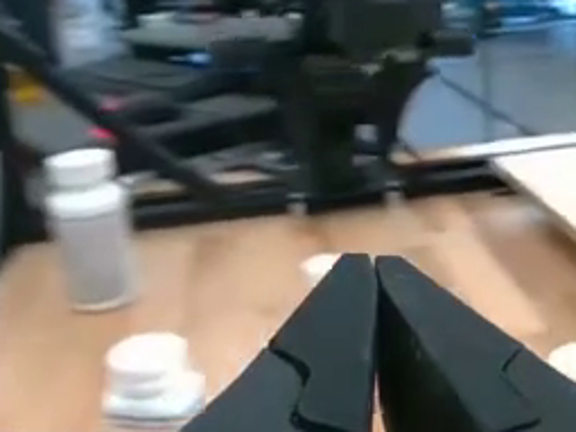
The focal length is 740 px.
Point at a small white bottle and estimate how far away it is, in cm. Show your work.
Pixel: (91, 222)
Edge pixels: (79, 149), (101, 311)
Apparent size = √((101 − 79)² + (311 − 149)²) = 163 px
Real size ≈ 13.8 cm
Distance = focal length × real size ÷ apparent size = 740 × 13.8 ÷ 163 = 62.7 cm
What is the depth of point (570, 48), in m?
4.802
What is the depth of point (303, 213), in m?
0.802
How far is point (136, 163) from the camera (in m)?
0.794
